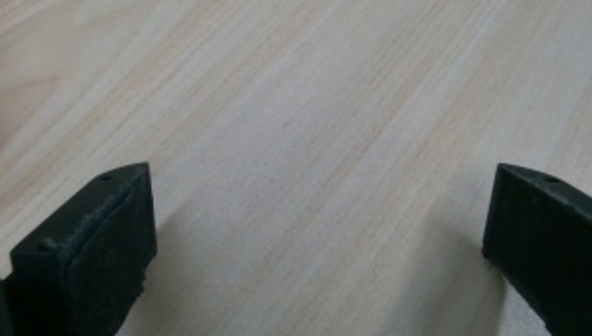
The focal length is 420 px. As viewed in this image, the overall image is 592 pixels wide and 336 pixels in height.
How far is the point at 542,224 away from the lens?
77 millimetres

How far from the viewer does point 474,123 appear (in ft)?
0.402

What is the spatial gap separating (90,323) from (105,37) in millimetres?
101

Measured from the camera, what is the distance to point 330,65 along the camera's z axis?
5.16 inches

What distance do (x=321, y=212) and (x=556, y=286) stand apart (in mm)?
53

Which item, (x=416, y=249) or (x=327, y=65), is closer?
(x=416, y=249)

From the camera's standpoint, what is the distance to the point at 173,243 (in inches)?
4.12

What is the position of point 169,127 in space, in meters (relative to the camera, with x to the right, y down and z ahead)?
(-0.036, -0.012, 0.119)

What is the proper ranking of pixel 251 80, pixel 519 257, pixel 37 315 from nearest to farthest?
pixel 37 315 < pixel 519 257 < pixel 251 80

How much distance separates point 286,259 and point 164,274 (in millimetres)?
30

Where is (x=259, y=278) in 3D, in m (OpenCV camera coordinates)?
(-0.009, 0.027, 0.101)

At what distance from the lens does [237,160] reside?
0.115 metres

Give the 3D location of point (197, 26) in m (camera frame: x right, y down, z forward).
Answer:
(-0.033, -0.047, 0.137)

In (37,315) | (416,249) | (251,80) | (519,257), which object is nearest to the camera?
(37,315)

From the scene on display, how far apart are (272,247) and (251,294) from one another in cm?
1.2

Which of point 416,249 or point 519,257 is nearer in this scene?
point 519,257

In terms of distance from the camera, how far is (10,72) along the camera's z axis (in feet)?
0.414

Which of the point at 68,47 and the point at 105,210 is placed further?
the point at 68,47

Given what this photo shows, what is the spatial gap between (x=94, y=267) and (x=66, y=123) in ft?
0.230

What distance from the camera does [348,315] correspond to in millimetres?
98

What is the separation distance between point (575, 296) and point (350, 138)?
6.4 centimetres

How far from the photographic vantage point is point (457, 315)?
0.325 ft

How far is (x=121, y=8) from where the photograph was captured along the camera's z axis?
139mm
